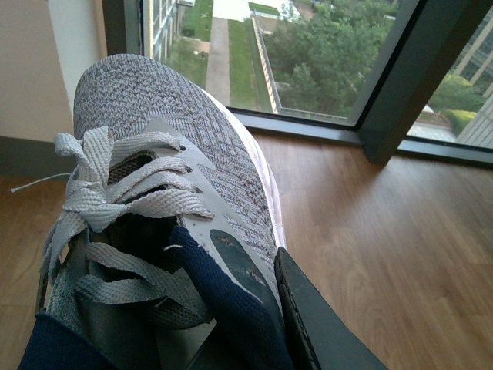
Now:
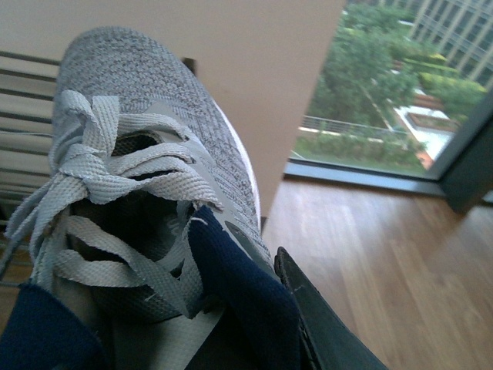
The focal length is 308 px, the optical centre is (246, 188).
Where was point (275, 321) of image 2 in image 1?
on the gripper
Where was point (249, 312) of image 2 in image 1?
on the gripper
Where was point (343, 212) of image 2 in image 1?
hidden
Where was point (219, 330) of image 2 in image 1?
on the gripper
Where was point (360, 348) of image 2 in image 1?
on the gripper
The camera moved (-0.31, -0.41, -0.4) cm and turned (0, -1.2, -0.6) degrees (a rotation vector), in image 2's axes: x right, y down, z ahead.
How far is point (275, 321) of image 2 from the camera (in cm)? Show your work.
Same point in image 1: it moves with the camera, so can't triangulate
Estimated depth ≈ 6.2 cm
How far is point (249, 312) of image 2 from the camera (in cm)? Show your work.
Same point in image 1: it moves with the camera, so can't triangulate
Estimated depth ≈ 6.6 cm
